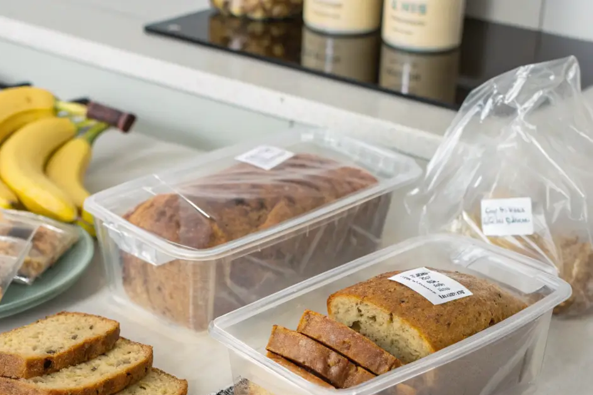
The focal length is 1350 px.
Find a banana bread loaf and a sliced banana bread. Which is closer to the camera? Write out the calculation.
Banana bread loaf: at (243, 217), depth ≈ 92.6 cm
Sliced banana bread: at (419, 314), depth ≈ 80.3 cm
Compare the depths: 80.3 < 92.6
Closer: sliced banana bread
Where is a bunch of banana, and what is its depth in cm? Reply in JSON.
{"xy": [8, 154], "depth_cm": 112.0}
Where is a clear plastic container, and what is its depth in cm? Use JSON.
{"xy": [417, 382], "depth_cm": 78.1}
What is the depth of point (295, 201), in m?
0.947
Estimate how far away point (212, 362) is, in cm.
88.8
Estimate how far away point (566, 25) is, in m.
1.248
